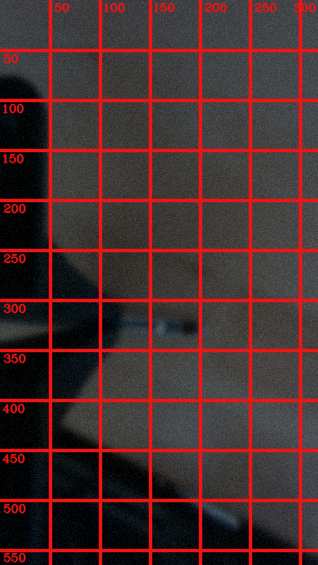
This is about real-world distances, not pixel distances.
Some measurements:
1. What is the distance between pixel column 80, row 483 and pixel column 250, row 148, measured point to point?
roughly 112 mm
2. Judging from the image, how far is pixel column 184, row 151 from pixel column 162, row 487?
The distance is about 94 mm.
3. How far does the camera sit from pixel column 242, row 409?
I'd say 73 mm.
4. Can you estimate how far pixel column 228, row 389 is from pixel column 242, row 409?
Roughly 6 mm in a straight line.
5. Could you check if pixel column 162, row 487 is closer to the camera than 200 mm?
Yes
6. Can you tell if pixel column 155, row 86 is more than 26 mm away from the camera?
Yes
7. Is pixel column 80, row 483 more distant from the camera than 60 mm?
Yes
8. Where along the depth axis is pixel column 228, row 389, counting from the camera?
About 73 mm.
